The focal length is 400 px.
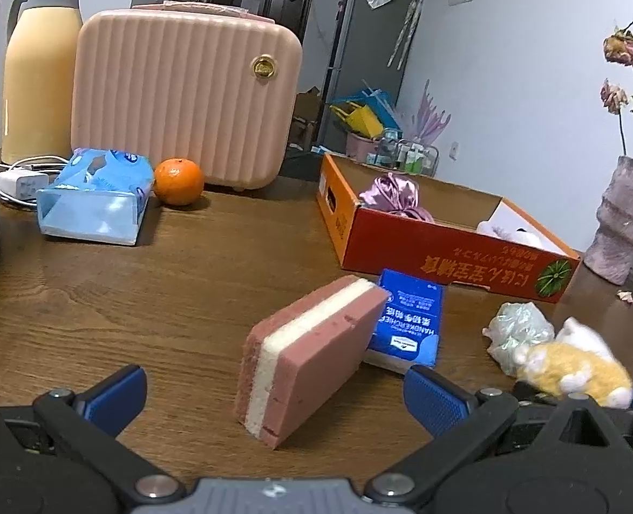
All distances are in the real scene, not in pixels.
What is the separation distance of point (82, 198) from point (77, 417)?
12.32 inches

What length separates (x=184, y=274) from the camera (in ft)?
1.13

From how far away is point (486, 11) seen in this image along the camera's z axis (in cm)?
166.0

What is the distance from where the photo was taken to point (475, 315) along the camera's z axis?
1.319 feet

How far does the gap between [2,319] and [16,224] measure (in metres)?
0.17

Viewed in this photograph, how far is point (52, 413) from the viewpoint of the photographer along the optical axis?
0.07 metres

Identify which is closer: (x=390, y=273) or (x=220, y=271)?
(x=390, y=273)

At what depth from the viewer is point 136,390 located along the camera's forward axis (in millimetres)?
119

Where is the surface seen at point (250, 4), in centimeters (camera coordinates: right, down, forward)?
(-69.5, -293.9, 398.3)

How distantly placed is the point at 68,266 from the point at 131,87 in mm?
272

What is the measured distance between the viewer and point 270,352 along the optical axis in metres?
0.18

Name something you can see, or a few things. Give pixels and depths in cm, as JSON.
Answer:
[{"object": "pink-and-white sponge", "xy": [306, 363], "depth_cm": 18.4}, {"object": "blue tissue pack", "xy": [411, 320], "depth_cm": 29.4}]

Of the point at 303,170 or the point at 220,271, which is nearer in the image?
the point at 220,271

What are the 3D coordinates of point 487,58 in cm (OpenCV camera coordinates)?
(85.2, -96.5, 168.0)

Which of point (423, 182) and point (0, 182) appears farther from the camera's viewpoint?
point (423, 182)

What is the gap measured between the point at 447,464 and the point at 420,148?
6.986 ft

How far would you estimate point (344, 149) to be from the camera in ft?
9.86

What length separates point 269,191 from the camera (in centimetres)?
58.7
